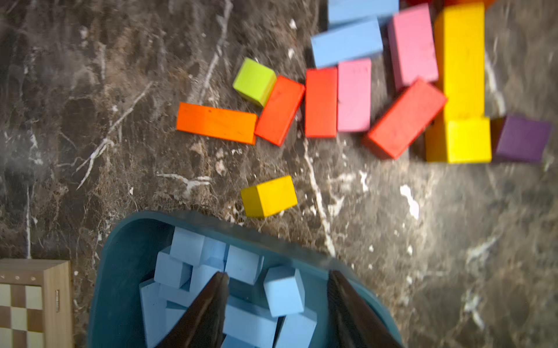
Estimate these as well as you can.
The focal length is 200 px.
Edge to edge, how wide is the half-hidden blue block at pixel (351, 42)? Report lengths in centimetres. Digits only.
3.1
